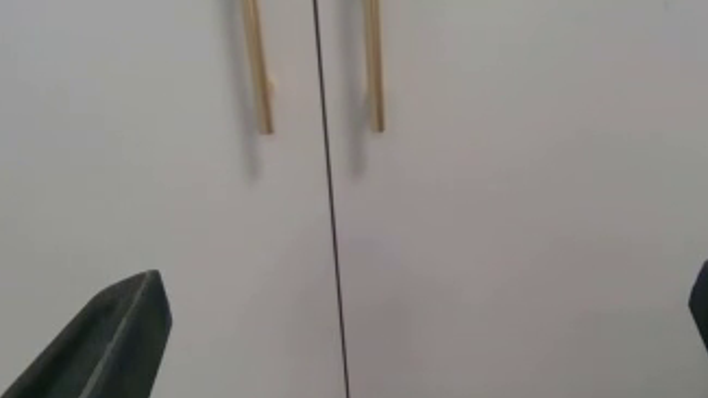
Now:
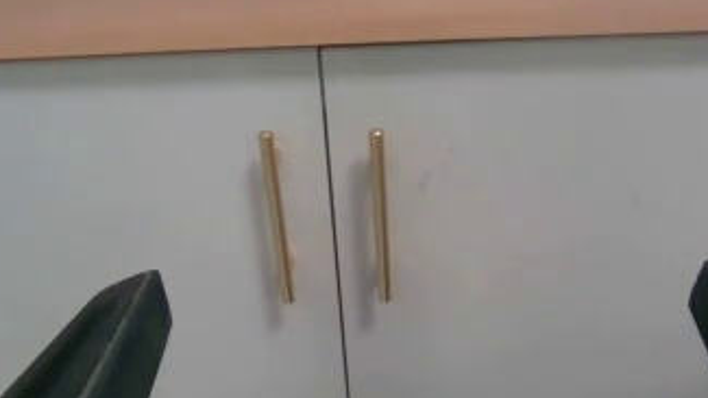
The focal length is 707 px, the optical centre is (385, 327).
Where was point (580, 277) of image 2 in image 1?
[601, 110]
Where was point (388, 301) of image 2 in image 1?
[381, 133]
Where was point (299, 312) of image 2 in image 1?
[279, 152]
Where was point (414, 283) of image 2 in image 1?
[412, 118]
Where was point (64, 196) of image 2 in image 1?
[8, 2]
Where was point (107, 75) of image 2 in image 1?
out of view
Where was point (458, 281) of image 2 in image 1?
[461, 115]
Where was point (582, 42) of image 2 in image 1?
out of view
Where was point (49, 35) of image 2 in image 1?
out of view
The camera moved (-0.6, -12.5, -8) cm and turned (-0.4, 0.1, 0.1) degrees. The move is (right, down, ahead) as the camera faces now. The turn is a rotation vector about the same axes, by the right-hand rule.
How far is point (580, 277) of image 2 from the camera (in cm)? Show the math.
Same point in image 1: (601, 110)
Lens distortion: small
Without the rotation = (601, 110) rotated by (0.4, -0.1, -0.1) degrees = (600, 104)
Disparity in y = 104 - 277 = -173 px
Pixels from centre = 104 - 327 = -223 px
Depth = (focal length * move down - pixels from centre * move ahead) / disparity = (707 * (-12.5) - (-223) * (-8)) / (-173) = (-8837.5 - 1784) / (-173) = -10621.5 / (-173) = 61.4 cm
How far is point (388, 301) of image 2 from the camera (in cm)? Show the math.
Same point in image 1: (381, 133)
Lens distortion: small
Without the rotation = (381, 133) rotated by (0.4, -0.1, -0.1) degrees = (379, 128)
Disparity in y = 128 - 301 = -173 px
Pixels from centre = 128 - 327 = -199 px
Depth = (focal length * move down - pixels from centre * move ahead) / disparity = (707 * (-12.5) - (-199) * (-8)) / (-173) = (-8837.5 - 1592) / (-173) = -10429.5 / (-173) = 60.3 cm
